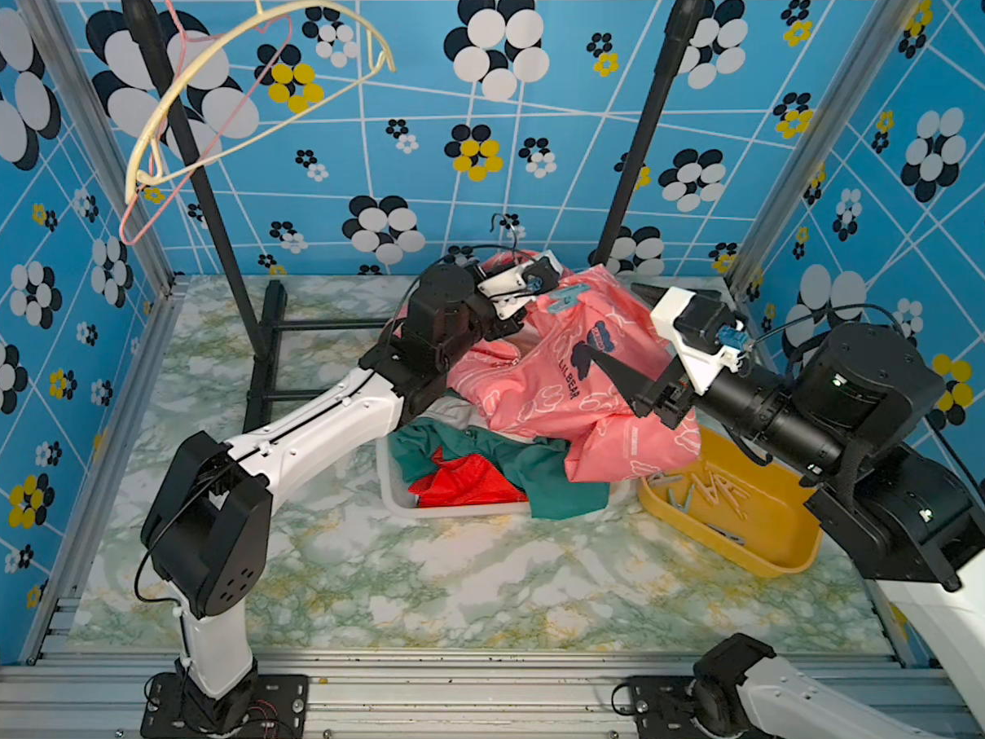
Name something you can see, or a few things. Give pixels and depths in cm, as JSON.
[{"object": "red white rainbow jacket", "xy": [467, 481], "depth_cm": 84.3}]
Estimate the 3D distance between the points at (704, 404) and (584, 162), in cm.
68.1
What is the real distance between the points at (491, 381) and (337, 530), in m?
0.34
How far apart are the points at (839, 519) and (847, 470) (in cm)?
3.4
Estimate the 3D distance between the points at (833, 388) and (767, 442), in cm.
8.1
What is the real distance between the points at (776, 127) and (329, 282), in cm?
84.5
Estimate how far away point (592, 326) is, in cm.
66.3
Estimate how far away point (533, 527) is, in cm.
90.2
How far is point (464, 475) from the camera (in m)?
0.84
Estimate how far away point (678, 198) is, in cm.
112.6
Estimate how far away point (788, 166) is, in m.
1.05
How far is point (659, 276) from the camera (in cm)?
125.3
